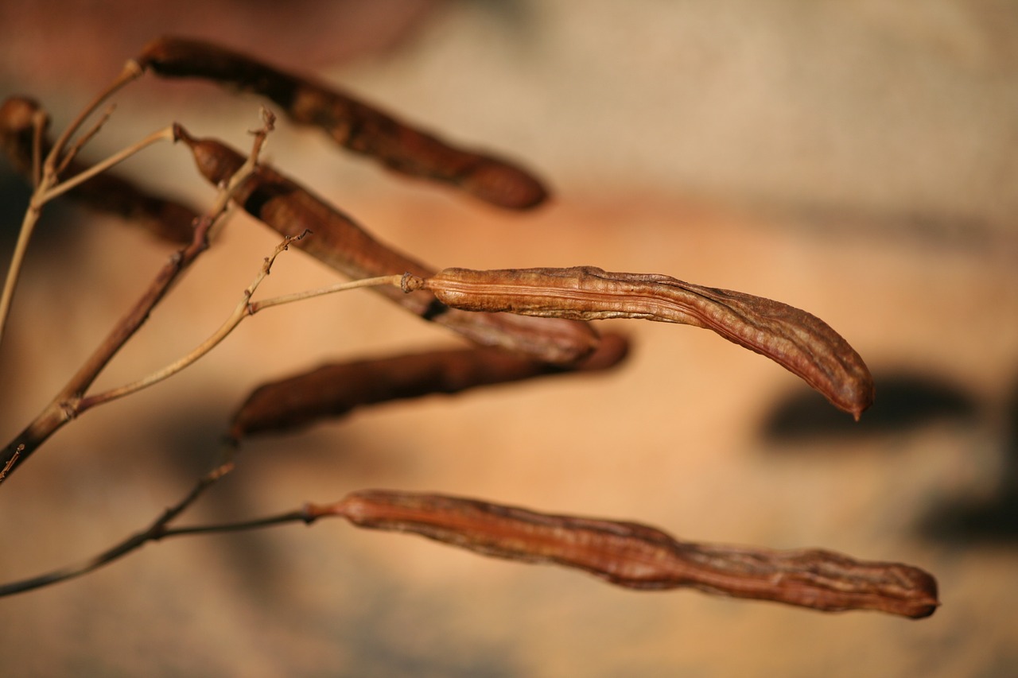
The width across the thin branch located at column 231, row 325 works out to 2 mm.
Edge to edge, the brown seed pod located at column 646, row 555 spans 9 mm.
Comparing the brown seed pod located at column 646, row 555 with the thin branch located at column 231, row 325, the nearer to the camera is the thin branch.
